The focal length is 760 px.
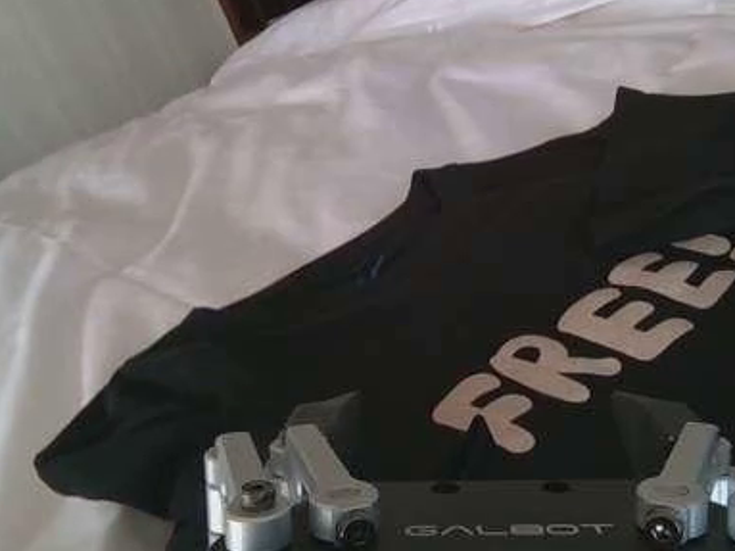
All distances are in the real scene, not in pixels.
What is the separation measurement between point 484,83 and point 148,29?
121.45 inches

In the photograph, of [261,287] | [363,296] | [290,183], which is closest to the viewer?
[363,296]

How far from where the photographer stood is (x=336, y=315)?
0.406 meters

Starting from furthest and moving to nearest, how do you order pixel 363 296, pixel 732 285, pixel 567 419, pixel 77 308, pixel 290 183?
pixel 290 183, pixel 77 308, pixel 363 296, pixel 732 285, pixel 567 419

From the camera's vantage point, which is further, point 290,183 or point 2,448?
point 290,183

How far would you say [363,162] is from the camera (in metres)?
0.630

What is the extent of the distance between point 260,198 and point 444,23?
1.956ft

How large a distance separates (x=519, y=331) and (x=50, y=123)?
10.908ft

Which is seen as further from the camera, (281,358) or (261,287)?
(261,287)

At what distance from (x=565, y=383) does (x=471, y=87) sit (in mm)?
492

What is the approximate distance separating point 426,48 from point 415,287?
1.999 ft

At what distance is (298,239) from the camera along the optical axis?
535 millimetres

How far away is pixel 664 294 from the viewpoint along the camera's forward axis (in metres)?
0.327

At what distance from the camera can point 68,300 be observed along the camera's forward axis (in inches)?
22.78

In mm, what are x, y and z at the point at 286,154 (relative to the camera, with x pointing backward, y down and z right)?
(-749, -119, -77)

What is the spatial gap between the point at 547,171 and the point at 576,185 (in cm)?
5.0

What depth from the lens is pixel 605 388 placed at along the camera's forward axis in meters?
0.288

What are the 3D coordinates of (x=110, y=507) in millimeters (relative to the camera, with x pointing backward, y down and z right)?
(-323, 94, -103)

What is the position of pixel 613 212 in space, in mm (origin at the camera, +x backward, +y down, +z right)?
(-386, -33, 129)

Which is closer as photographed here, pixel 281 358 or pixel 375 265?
pixel 281 358

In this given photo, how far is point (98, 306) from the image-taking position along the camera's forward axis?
54.6 centimetres

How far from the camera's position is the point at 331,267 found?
18.03 inches

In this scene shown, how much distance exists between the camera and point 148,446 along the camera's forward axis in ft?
0.929
